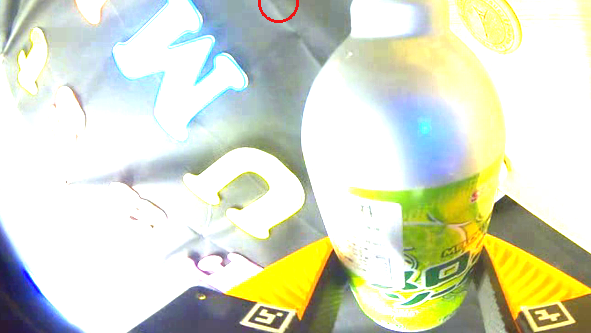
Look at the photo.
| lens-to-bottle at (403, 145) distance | 6.7 cm |
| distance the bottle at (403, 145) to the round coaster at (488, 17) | 29.3 cm |
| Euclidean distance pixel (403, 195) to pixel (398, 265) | 3.9 cm |
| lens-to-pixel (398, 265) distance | 9.5 cm |
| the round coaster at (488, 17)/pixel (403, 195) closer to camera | pixel (403, 195) |
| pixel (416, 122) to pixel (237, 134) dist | 75.7 cm |
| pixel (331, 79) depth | 7.8 cm |
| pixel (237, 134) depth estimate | 79.5 cm |
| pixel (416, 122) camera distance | 6.5 cm |
